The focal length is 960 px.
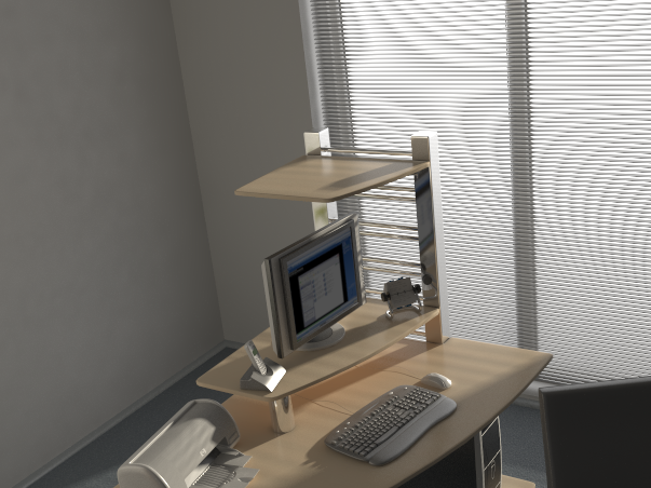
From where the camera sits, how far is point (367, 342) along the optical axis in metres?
3.49

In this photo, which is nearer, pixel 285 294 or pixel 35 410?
pixel 285 294

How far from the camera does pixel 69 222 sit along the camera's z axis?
14.9 ft

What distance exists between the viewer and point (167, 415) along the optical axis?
4931 mm

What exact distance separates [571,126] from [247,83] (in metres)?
1.66

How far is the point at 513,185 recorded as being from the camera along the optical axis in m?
4.40

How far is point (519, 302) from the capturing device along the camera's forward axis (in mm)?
4584

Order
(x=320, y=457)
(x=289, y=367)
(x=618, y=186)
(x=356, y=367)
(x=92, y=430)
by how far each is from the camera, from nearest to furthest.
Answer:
(x=320, y=457)
(x=289, y=367)
(x=356, y=367)
(x=618, y=186)
(x=92, y=430)

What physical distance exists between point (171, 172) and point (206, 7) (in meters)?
0.88

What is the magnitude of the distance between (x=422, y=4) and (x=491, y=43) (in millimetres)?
363

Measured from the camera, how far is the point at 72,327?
4613mm

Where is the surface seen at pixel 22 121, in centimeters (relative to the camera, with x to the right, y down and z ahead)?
(-136, -55, 424)

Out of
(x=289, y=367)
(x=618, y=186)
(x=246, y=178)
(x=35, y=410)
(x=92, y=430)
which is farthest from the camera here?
(x=246, y=178)

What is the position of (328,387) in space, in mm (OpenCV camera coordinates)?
(11, 529, 3527)

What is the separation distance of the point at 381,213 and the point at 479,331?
77cm

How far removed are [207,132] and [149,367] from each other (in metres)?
1.31

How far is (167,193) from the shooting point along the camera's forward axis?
5.11 metres

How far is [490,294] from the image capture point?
183 inches

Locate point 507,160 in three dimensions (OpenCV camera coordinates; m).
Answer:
(0.82, -0.37, 4.36)

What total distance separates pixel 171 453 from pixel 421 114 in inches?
87.3

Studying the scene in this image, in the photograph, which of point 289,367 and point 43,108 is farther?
point 43,108

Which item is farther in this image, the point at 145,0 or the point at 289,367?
the point at 145,0

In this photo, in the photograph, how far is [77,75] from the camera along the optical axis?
4.49 m
